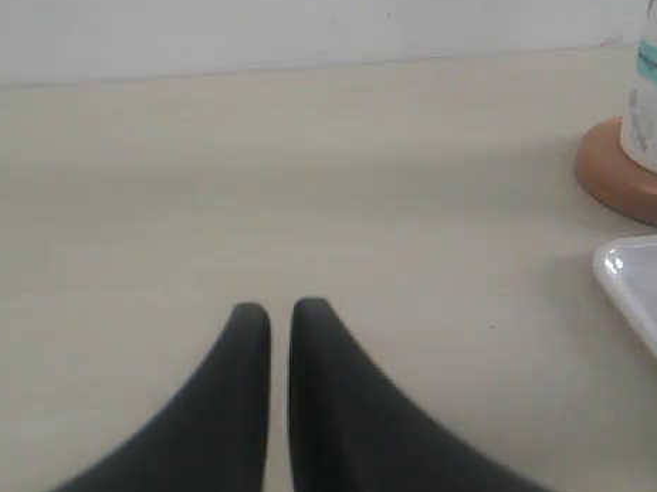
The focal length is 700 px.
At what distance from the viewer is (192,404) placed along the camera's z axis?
0.270 feet

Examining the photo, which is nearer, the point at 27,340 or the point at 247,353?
the point at 247,353

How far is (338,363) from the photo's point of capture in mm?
95

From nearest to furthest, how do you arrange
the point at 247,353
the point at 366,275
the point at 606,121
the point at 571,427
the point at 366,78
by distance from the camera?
the point at 247,353
the point at 571,427
the point at 366,275
the point at 606,121
the point at 366,78

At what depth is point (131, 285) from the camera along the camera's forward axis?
40.5cm

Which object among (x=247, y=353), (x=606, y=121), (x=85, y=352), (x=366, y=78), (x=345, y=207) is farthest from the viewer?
(x=366, y=78)

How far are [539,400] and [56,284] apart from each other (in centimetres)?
27.1

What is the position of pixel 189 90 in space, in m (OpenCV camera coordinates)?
(-0.129, -0.144, 0.632)

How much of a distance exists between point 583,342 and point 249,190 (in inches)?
9.27

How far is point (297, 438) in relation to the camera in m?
0.11

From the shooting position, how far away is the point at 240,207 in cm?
47.1

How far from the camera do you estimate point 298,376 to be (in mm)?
103

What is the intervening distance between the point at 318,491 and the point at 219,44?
61.2 cm

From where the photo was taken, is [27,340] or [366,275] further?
[366,275]

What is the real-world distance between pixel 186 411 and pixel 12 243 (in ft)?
1.34

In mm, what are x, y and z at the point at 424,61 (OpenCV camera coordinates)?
(93, -178, 671)

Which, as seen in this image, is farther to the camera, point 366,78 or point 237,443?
point 366,78

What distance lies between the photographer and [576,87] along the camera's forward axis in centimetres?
61.5

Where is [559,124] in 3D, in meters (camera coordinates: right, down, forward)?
(0.181, -0.096, 0.560)

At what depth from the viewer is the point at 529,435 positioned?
32.2 centimetres

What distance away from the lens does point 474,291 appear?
40.0cm

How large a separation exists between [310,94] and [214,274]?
25.9 cm

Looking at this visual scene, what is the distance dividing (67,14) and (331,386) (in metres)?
0.62
